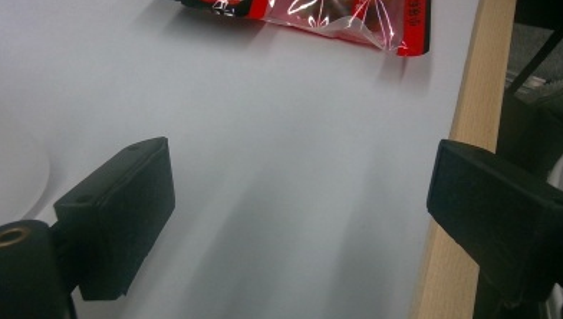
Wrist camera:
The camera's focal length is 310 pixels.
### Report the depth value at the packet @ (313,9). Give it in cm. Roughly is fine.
Approx. 18cm.

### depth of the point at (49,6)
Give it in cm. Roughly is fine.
Approx. 18cm.

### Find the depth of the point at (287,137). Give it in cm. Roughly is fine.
Approx. 14cm.

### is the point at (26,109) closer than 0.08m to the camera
No.

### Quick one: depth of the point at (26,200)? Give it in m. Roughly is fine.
Approx. 0.12m.

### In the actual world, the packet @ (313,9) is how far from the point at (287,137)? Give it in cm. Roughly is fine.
Approx. 8cm.

